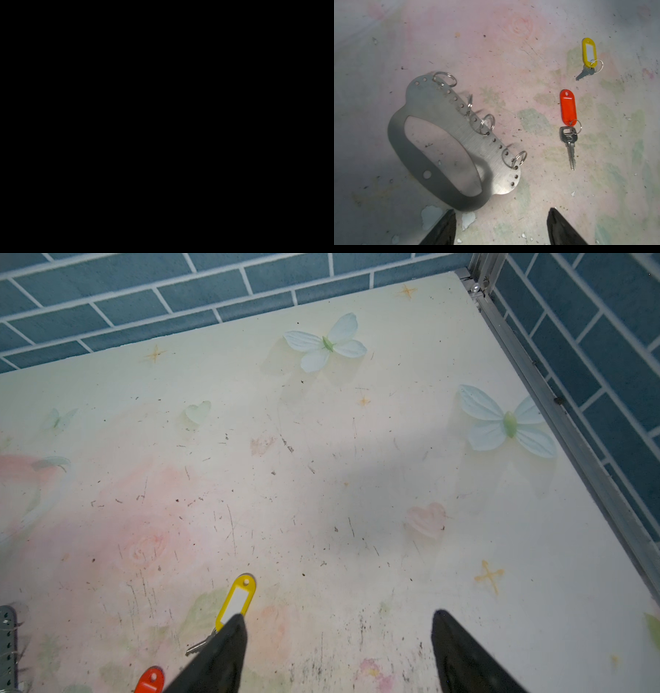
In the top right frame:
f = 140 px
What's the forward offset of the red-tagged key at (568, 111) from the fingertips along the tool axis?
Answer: 0.117 metres
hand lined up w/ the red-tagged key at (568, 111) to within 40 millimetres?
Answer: No
